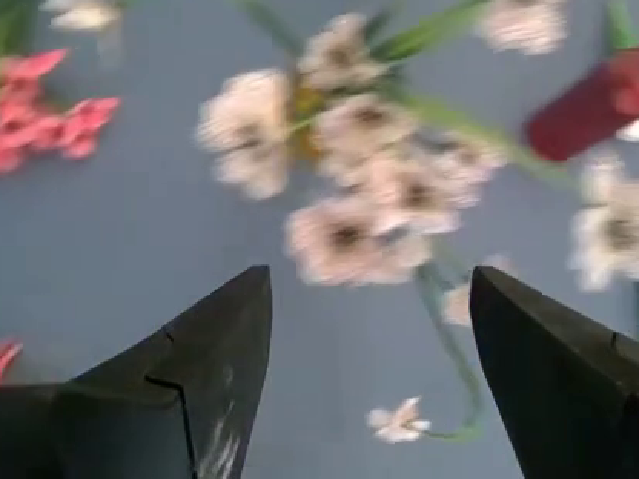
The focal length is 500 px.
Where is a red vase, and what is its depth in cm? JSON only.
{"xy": [625, 92], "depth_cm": 33.5}
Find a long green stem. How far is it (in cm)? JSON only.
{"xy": [469, 430], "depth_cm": 39.1}
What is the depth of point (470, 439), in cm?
38.9
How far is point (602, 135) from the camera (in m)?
0.37
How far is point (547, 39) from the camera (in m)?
0.47
